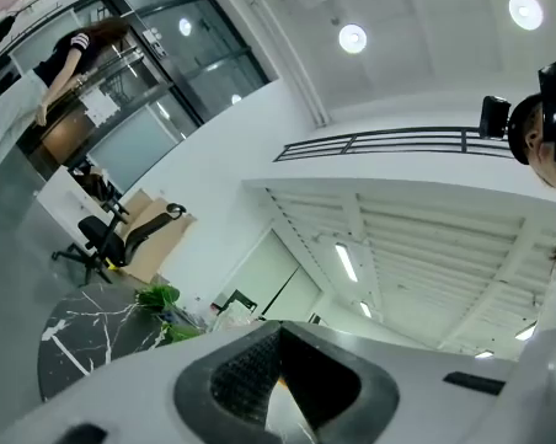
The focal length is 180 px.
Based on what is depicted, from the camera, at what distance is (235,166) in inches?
130.81

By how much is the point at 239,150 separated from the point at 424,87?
11.444 feet

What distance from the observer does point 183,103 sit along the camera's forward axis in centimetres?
281.6

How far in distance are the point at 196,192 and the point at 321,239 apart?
233.9 centimetres

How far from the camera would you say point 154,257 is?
248.2 cm

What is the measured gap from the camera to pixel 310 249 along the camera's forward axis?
446.6cm

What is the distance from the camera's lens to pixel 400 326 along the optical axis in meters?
4.159

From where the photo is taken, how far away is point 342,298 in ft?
17.639

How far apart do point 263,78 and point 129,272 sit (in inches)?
181.96

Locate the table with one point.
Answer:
(92, 331)

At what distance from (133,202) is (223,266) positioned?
193.2cm

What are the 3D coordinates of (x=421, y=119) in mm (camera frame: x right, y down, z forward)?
(2233, -1633, 2299)

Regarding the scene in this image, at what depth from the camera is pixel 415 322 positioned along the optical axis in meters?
3.575

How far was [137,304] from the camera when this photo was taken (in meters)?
0.448

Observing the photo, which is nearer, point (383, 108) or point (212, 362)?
point (212, 362)

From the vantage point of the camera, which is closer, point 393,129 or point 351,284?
point 393,129

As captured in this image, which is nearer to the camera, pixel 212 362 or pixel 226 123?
pixel 212 362

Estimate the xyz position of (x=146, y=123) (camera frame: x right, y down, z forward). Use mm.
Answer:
(-2160, -1656, 2529)
